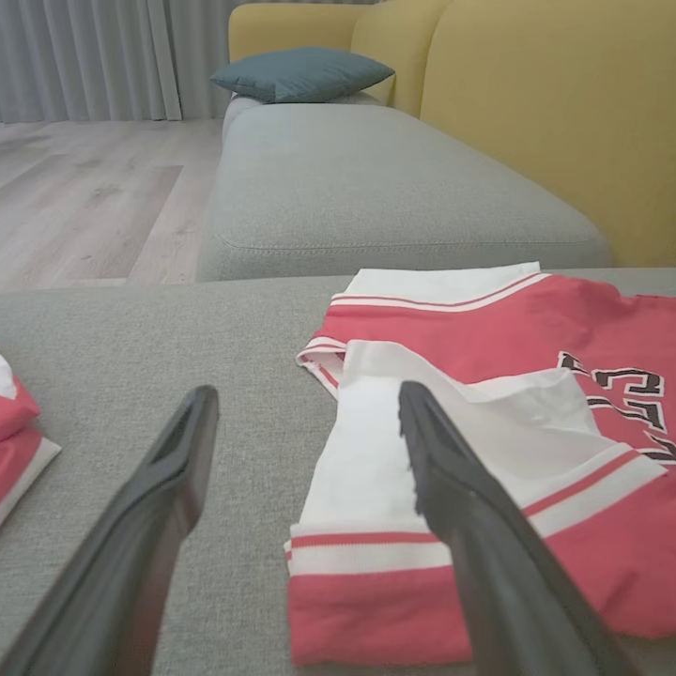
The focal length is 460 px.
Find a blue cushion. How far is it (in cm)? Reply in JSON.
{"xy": [302, 72], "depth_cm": 146.9}
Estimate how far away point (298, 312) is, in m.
0.343
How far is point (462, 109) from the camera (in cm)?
113.3
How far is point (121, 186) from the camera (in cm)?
192.3
